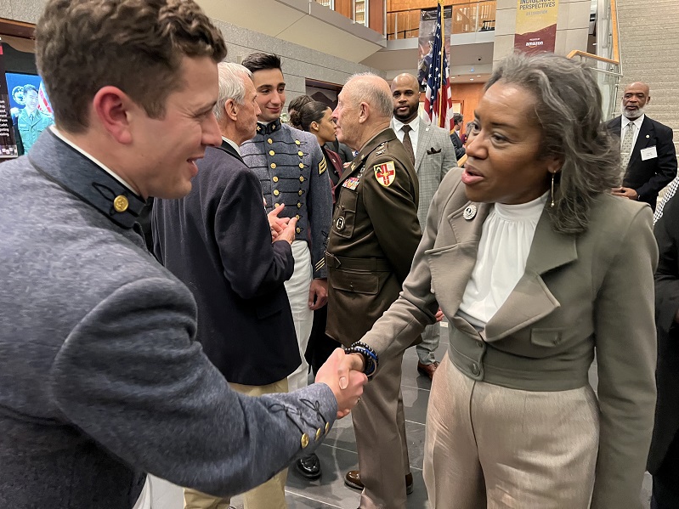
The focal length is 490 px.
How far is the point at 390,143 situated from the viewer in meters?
2.26

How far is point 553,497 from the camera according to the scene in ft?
3.89

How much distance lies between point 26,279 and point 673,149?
19.3 feet

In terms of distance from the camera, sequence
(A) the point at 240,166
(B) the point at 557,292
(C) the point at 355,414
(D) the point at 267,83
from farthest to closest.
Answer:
1. (D) the point at 267,83
2. (C) the point at 355,414
3. (A) the point at 240,166
4. (B) the point at 557,292

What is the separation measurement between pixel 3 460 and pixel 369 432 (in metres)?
1.69

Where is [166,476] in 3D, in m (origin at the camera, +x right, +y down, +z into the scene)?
(-0.25, 0.32, 0.71)

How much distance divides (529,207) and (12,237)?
1120 mm

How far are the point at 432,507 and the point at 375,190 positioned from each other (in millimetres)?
1217

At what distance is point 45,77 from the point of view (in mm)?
742

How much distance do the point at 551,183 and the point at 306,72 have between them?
10518mm

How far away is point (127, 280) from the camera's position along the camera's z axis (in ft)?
2.06

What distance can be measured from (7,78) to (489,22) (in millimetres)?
14405

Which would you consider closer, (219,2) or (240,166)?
(240,166)

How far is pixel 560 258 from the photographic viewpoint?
1.14 metres

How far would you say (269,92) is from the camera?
2.68m

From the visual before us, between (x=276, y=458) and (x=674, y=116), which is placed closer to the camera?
(x=276, y=458)

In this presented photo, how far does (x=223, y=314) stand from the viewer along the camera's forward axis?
1822 millimetres

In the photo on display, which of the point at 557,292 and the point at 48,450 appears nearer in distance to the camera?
the point at 48,450

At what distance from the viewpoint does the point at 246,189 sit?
1.67 m

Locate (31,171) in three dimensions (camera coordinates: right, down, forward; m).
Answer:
(-0.47, -0.13, 0.74)

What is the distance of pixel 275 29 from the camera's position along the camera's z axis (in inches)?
411

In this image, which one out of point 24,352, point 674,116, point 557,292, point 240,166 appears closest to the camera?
point 24,352

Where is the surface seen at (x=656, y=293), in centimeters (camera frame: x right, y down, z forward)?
(97, 12, 149)
